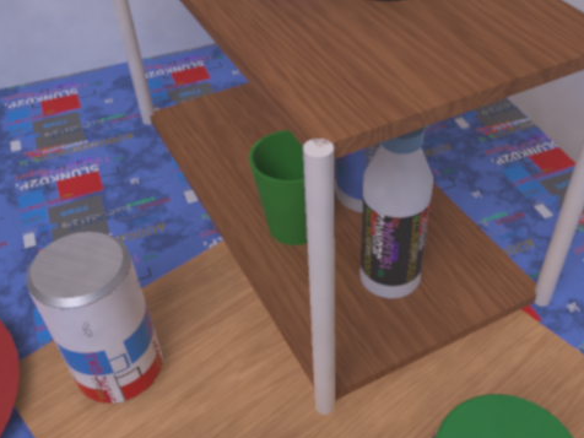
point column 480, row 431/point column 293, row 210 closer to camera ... point column 480, row 431
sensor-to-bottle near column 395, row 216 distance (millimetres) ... 488
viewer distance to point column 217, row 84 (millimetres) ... 814
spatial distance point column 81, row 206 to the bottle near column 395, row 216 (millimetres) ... 332
